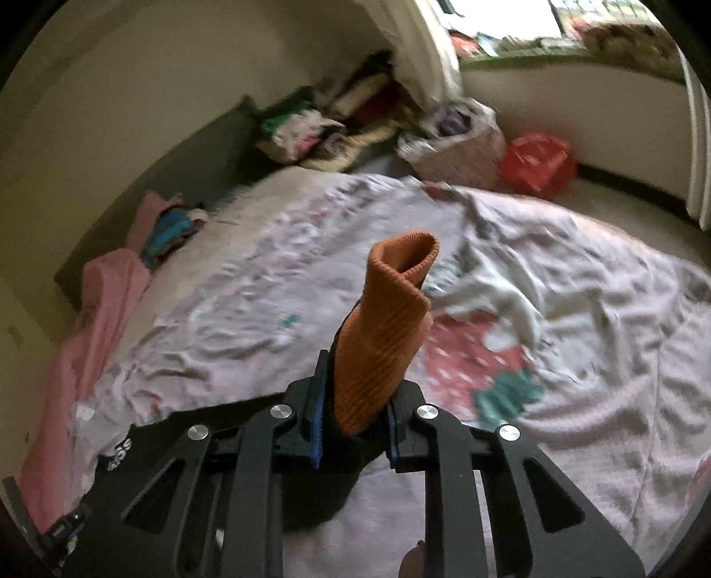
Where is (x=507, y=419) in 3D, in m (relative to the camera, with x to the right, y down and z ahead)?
(0.099, 0.082, 0.140)

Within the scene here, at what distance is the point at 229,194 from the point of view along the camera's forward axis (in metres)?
1.626

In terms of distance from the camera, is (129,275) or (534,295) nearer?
(534,295)

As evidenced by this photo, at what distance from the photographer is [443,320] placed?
21.7 centimetres

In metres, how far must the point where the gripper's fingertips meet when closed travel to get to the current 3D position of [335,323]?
0.149

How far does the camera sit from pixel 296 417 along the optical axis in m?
0.075

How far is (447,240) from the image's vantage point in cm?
29.9

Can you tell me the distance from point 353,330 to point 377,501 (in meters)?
0.127

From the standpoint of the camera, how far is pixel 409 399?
8.6cm

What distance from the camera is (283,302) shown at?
365mm

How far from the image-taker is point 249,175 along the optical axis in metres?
1.676

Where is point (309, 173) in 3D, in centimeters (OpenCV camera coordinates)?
(-17.2, -46.3, 99.3)

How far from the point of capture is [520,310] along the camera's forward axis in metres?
0.180

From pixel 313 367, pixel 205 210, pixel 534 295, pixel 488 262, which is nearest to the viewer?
pixel 534 295

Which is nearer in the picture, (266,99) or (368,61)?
(368,61)

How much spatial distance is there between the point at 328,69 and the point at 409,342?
252.7 cm

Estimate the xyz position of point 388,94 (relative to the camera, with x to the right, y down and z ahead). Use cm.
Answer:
(21.4, -121.4, 135.8)

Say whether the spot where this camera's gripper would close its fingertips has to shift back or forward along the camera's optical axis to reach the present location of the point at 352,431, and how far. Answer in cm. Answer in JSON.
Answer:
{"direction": "back", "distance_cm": 4.7}

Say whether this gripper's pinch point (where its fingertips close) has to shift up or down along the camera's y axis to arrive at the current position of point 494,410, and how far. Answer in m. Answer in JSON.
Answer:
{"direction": "down", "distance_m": 0.041}

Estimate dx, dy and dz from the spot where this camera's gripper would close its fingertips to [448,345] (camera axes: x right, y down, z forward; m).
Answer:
(0.073, 0.005, 0.073)

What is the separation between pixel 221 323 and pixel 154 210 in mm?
1445

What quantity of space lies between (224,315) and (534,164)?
3.999 feet

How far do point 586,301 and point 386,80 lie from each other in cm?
177.2

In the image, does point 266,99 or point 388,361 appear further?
point 266,99

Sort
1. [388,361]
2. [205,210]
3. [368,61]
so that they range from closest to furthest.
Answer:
[388,361] → [368,61] → [205,210]

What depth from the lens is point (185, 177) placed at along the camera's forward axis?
4.930 ft

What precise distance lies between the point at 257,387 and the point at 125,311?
113.1cm
